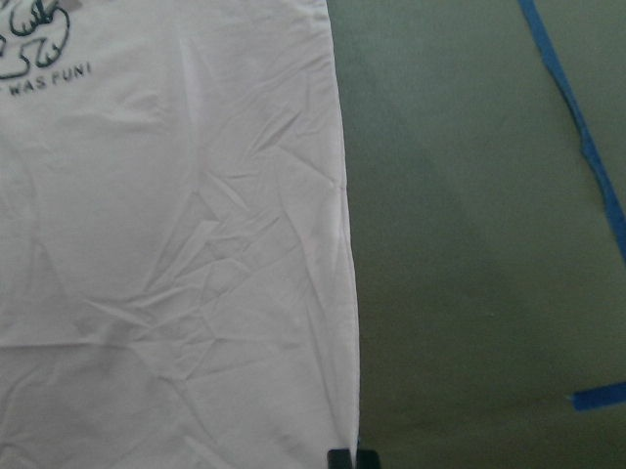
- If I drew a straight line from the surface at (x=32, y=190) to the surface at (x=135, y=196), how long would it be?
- Around 3.3 in.
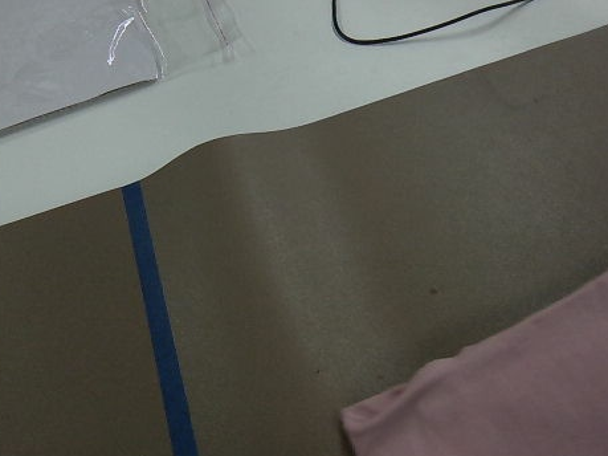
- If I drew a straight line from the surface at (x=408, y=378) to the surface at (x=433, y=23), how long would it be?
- Around 14.5 in.
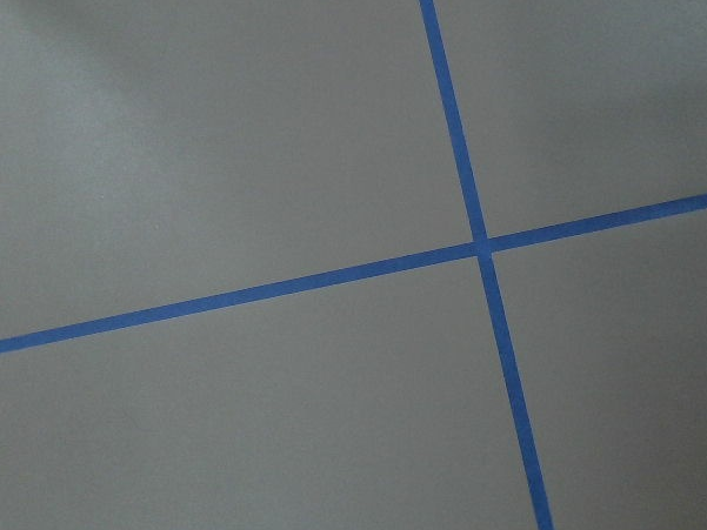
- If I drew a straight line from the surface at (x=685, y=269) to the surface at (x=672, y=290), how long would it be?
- Around 0.7 in.
